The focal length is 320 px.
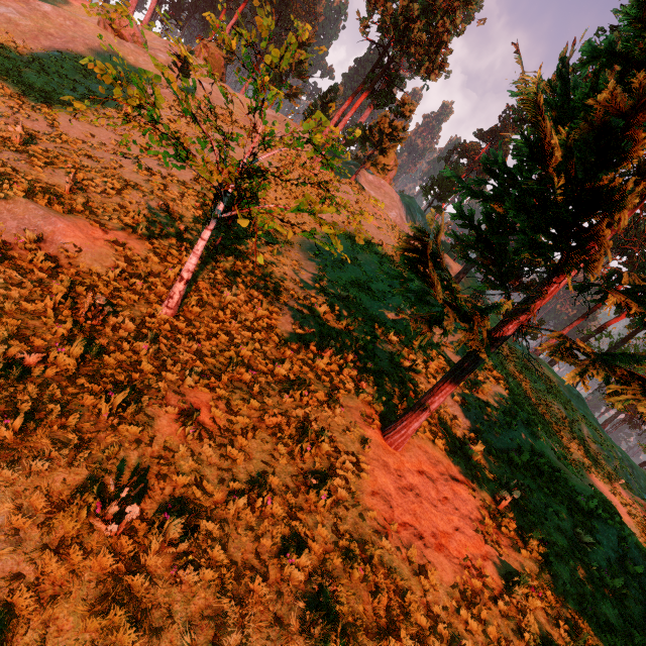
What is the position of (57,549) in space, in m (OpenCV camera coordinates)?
(-3.30, 2.81, 4.01)

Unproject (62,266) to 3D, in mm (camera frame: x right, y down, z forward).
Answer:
(-7176, -1541, 8883)

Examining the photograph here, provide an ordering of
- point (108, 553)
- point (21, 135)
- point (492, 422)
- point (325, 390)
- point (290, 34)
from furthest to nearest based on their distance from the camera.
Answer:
point (21, 135), point (492, 422), point (325, 390), point (290, 34), point (108, 553)

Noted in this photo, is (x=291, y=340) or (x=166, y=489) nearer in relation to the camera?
(x=166, y=489)

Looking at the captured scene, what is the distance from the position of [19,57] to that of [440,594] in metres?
38.2

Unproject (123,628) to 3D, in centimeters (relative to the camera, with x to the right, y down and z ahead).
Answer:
(-234, 359, 379)

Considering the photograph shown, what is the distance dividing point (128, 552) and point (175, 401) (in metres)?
2.59

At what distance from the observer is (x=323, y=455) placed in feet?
23.8

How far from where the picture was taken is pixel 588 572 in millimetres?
8570

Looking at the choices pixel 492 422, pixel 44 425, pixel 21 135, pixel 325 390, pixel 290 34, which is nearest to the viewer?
pixel 44 425

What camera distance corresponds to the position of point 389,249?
72.3 ft

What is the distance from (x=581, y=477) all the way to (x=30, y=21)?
52.3m

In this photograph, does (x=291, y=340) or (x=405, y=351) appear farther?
(x=405, y=351)

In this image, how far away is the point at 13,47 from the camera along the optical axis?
23.6 m

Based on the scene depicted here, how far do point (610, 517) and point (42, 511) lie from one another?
14728 mm

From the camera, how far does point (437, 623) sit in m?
5.54

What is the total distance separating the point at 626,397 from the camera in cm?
437

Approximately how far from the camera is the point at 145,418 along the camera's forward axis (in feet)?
19.0

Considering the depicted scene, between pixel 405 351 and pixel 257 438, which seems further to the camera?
pixel 405 351

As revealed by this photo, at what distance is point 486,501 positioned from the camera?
9055 millimetres

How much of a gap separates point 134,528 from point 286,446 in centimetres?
302

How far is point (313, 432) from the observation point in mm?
7676

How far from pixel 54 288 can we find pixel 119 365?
3.11 m
